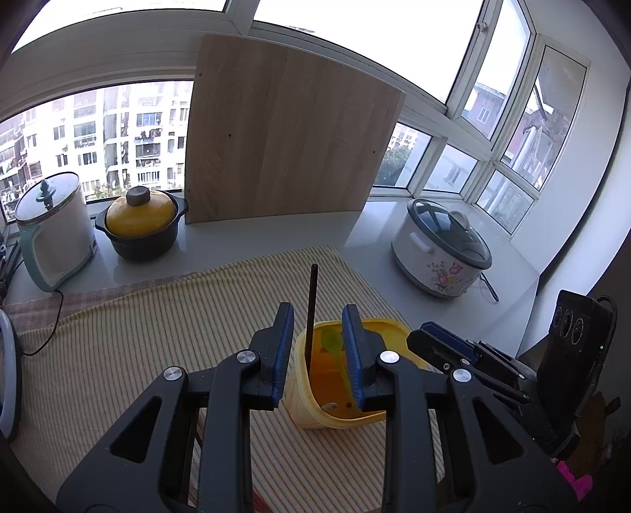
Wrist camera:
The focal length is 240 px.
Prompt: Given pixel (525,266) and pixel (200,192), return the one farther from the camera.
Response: pixel (525,266)

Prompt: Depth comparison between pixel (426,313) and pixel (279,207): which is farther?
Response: pixel (279,207)

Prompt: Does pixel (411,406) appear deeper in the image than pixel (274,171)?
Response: Nope.

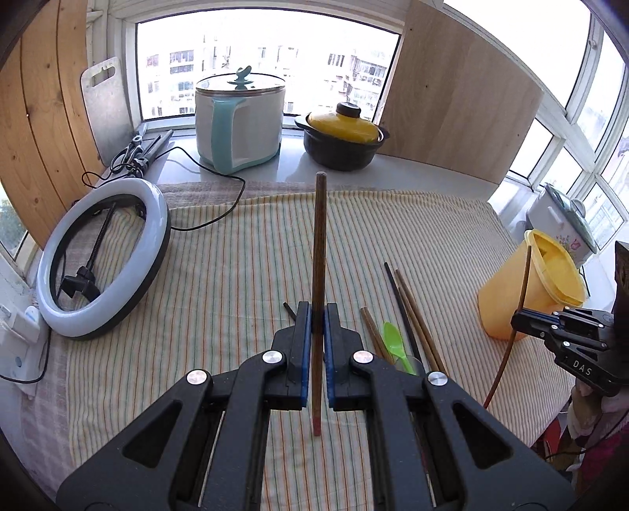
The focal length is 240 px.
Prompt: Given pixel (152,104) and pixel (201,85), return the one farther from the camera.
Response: pixel (152,104)

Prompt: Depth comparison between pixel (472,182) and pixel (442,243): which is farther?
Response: pixel (472,182)

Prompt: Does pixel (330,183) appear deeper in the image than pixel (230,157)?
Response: Yep.

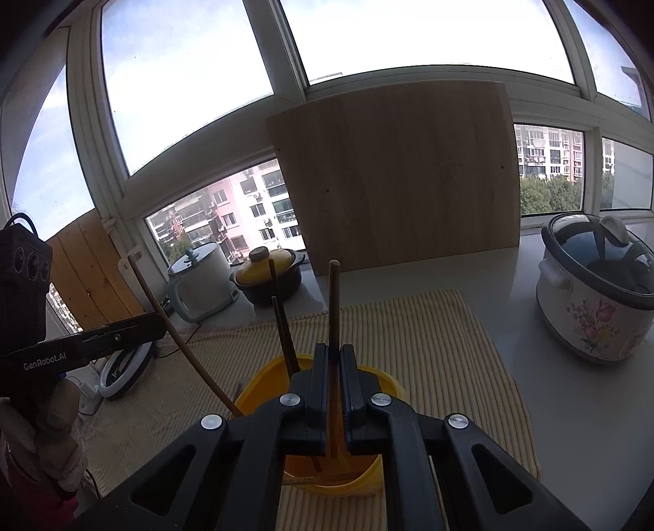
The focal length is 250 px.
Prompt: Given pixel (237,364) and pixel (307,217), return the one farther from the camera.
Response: pixel (307,217)

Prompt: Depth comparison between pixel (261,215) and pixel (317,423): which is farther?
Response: pixel (261,215)

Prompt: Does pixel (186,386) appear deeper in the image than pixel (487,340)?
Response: Yep.

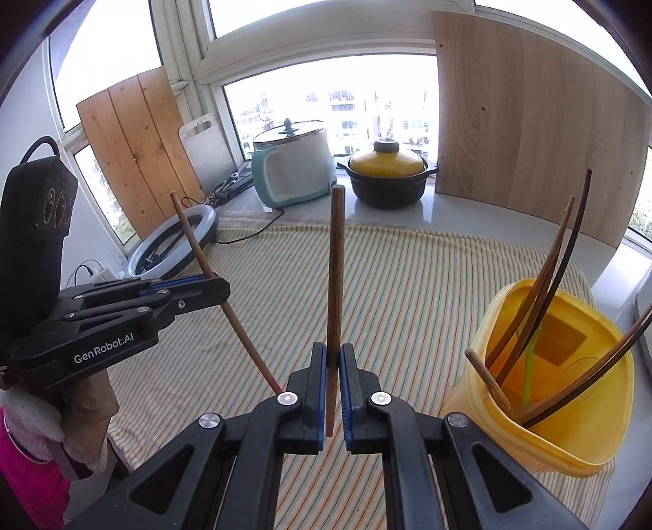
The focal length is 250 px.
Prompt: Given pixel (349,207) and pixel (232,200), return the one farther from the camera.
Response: pixel (232,200)

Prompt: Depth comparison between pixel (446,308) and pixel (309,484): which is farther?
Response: pixel (446,308)

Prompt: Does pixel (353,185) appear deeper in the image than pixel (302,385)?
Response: Yep.

